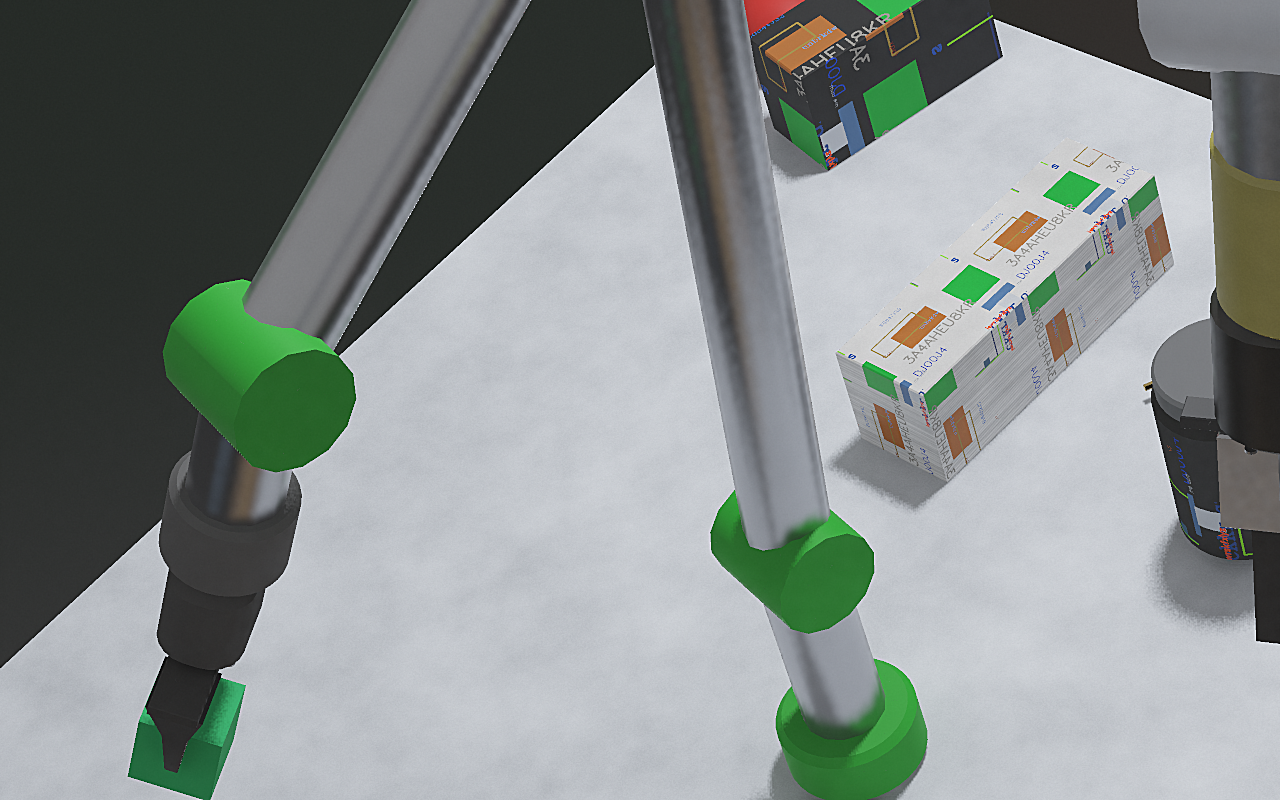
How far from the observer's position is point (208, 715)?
183.1cm

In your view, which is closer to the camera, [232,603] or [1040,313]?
[232,603]

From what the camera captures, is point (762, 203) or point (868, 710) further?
point (868, 710)

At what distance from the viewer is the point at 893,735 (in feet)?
6.81

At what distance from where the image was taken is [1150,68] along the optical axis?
336.2 cm

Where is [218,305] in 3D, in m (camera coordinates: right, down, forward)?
(-0.172, -0.038, 1.670)

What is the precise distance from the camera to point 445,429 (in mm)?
2370

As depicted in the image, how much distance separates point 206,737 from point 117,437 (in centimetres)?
156.6

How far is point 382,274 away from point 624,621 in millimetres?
1236

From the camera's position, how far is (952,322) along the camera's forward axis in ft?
7.30

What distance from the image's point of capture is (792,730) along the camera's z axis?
2094mm

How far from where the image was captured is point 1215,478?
2096mm

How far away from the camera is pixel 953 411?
7.273 ft

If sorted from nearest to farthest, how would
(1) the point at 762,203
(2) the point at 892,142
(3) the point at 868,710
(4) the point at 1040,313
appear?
(1) the point at 762,203, (3) the point at 868,710, (4) the point at 1040,313, (2) the point at 892,142

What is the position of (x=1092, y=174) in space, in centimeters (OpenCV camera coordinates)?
(25.2, -12.5, 227.9)

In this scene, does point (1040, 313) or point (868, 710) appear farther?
point (1040, 313)

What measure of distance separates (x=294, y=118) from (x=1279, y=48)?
2.28 m

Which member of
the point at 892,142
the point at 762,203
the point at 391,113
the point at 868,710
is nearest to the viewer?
the point at 391,113

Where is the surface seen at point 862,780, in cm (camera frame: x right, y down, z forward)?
(11.3, 19.3, 208.0)

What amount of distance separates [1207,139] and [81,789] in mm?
745

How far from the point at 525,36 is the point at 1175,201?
52.46 inches

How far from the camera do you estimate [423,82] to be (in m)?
1.67

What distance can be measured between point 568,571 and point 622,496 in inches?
2.32
